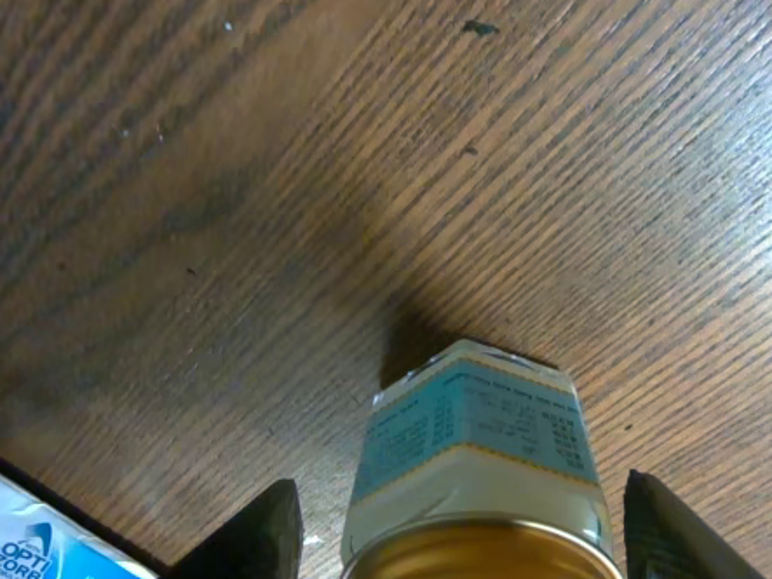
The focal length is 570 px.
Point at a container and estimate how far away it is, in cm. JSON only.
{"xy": [478, 534], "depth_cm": 6.7}
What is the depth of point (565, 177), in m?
0.092
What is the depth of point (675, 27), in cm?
8.1
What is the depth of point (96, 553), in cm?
12.9
